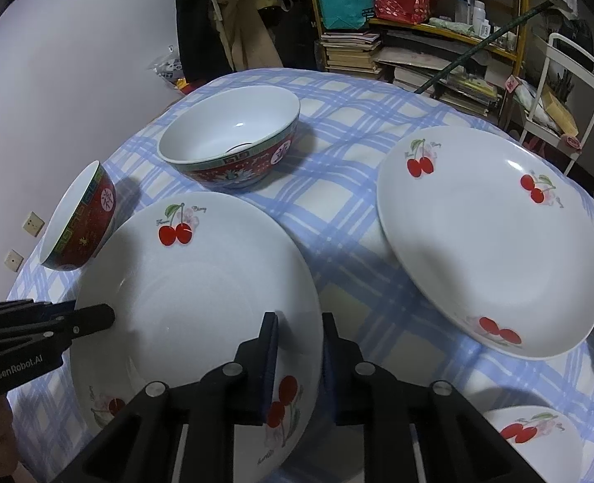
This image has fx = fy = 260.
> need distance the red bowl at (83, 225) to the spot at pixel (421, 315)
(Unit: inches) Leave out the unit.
9.6
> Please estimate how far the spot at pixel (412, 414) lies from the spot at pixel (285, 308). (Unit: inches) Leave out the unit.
3.0
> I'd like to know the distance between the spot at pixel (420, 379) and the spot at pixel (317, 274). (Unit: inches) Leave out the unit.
3.2
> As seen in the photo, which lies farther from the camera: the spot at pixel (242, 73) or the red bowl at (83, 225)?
spot at pixel (242, 73)
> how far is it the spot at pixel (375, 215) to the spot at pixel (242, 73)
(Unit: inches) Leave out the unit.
15.4
